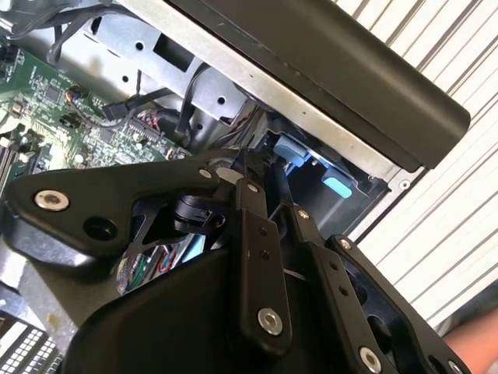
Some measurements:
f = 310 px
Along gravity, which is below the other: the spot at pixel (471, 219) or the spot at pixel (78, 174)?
The spot at pixel (471, 219).

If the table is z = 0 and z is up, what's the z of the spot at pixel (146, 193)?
About 8.8 in.

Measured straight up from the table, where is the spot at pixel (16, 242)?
About 9.9 in.

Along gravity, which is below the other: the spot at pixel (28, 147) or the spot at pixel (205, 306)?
The spot at pixel (28, 147).

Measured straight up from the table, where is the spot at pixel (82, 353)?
About 10.6 in.

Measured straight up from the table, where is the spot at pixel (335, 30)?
About 6.4 in.

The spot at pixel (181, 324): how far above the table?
About 10.1 in.

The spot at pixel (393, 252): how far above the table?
About 0.0 in.

